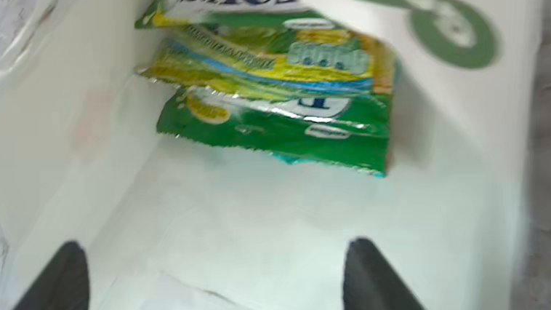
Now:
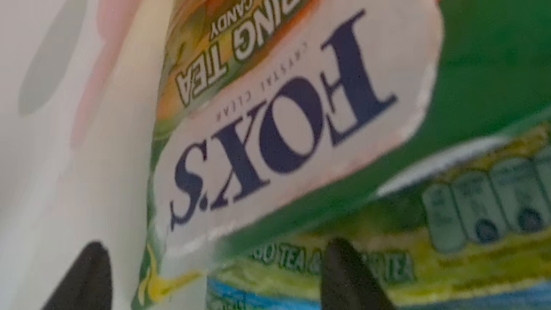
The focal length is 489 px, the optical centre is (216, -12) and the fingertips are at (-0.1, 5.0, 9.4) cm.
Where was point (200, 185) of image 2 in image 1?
out of view
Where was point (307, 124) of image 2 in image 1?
out of view
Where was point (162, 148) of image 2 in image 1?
out of view
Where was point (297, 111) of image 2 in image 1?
out of view
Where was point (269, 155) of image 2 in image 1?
out of view
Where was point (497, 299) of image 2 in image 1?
[296, 84]
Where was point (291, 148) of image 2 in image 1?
out of view
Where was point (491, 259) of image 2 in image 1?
[303, 70]
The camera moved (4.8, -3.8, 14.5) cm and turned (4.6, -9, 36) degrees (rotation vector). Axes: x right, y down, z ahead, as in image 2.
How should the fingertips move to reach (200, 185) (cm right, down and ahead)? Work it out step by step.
Match in image 1: out of view, so can't triangulate
Depth by eye ≈ 13.7 cm
Right of the camera ≈ -0.4 cm
Down from the camera ≈ 5.2 cm
Offset = (right, down, depth) - fingertips = (-0.4, 5.2, 13.7) - (-0.1, 5.0, 9.4) = (-0.3, 0.2, 4.3) cm
Between the fingers? no
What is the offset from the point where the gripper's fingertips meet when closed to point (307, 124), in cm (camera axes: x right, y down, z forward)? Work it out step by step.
Match in image 1: out of view, so can't triangulate
Depth by eye ≈ 11.3 cm
Right of the camera ≈ 2.1 cm
Down from the camera ≈ 2.9 cm
Offset = (right, down, depth) - fingertips = (2.1, 2.9, 11.3) - (-0.1, 5.0, 9.4) = (2.2, -2.1, 1.9) cm
Between the fingers? no
